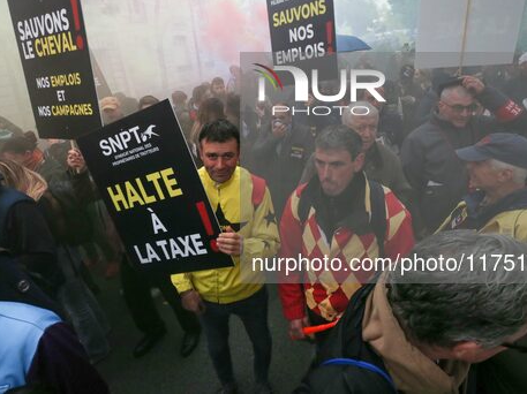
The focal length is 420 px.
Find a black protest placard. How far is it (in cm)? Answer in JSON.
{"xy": [153, 192], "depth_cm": 180.8}
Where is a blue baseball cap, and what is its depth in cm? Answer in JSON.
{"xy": [502, 150], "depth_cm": 123.3}
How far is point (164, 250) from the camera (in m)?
1.88
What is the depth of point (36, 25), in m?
2.66
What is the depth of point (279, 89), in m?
1.36
